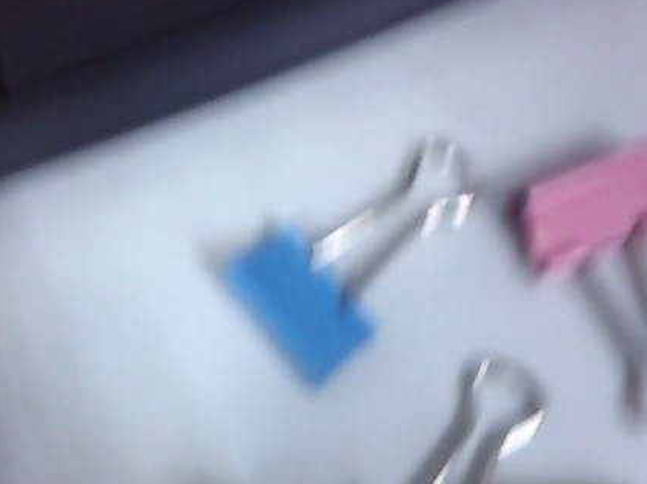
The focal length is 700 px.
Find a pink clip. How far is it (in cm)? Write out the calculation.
Location: (586, 209)
Endpoints: (584, 164), (616, 244)
Apparent size = sqrt((616 - 584)**2 + (244 - 164)**2) = 86 px
Physical size ~ 1.5 cm
Distance = focal length * physical size / apparent size = 700 * 1.5 / 86 = 12.2 cm
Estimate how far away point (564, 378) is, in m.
0.124
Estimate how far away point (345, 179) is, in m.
0.129
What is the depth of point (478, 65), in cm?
13.2
